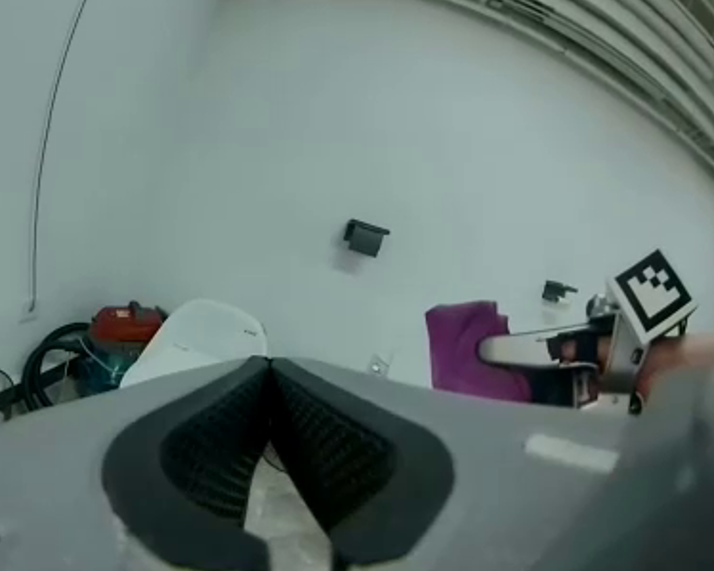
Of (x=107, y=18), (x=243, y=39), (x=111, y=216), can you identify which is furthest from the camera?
(x=243, y=39)

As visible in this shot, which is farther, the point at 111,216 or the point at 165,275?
the point at 165,275

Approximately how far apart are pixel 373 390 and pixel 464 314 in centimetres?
22.9

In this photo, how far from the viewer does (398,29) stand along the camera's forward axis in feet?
4.05

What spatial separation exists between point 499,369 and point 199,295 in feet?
4.50

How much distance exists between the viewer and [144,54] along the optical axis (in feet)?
2.25

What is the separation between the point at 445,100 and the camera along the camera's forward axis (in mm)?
1339

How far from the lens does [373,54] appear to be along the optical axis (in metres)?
1.24

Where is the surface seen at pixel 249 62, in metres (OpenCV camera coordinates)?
(-0.506, -1.159, 1.132)

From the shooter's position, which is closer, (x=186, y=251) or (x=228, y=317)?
(x=228, y=317)

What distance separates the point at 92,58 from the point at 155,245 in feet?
3.11

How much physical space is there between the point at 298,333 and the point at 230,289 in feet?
1.32

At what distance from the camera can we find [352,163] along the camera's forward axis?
1.31m

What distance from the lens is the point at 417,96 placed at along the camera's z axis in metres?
1.31

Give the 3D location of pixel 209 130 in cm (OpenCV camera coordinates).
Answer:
(-71.9, -77.0, 116.6)

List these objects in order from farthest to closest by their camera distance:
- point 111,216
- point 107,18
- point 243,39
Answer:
point 243,39
point 111,216
point 107,18

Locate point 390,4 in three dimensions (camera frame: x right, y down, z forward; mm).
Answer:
(309, -1542, 1200)

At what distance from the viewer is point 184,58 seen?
942 mm

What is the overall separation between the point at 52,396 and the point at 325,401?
146.6 centimetres

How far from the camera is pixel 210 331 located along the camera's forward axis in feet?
3.29

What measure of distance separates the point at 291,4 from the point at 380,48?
1.921 ft

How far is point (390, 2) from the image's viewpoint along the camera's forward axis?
1198mm

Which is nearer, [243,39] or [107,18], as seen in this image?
[107,18]
